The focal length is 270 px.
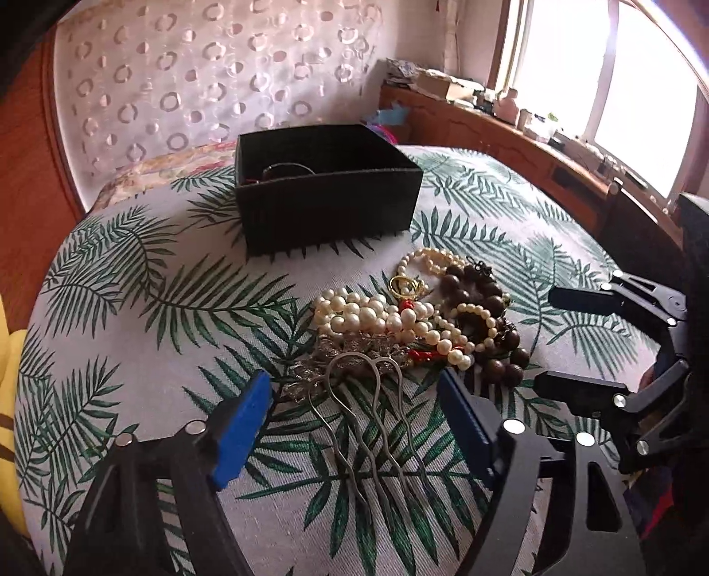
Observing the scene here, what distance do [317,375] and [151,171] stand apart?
128.4cm

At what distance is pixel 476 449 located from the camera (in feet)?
0.229

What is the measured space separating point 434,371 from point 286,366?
7.9cm

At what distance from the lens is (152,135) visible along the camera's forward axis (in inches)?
47.93

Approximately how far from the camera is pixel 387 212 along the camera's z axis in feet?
0.625

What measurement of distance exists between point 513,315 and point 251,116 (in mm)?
2064

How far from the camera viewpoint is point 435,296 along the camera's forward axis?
174mm

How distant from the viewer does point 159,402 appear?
0.365 ft

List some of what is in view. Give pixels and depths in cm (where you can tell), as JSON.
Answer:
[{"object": "gold ring", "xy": [406, 286]}, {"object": "wooden ledge", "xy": [509, 132], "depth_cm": 101.6}, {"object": "open black box", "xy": [328, 208], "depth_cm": 17.1}, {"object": "silver wavy hair comb", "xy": [358, 434], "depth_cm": 11.7}, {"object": "palm-leaf cloth", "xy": [132, 310], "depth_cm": 14.4}]

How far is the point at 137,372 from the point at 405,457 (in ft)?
0.507

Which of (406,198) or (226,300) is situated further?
(406,198)

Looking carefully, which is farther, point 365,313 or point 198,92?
point 198,92

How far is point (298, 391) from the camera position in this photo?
12.8cm

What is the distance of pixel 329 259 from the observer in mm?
188

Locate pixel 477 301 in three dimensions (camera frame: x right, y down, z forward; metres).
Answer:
(0.075, 0.000, 0.154)

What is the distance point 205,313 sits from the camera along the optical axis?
150mm

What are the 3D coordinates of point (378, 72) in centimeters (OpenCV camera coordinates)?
(19.3, -179.6, 156.8)

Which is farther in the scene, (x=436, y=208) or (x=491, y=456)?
(x=436, y=208)
